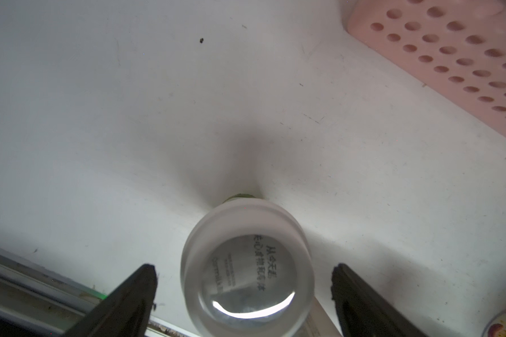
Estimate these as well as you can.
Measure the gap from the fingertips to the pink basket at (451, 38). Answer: around 17.6 cm
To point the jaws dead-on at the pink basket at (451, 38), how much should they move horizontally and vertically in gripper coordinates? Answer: right by 12.6 cm, up by 9.9 cm
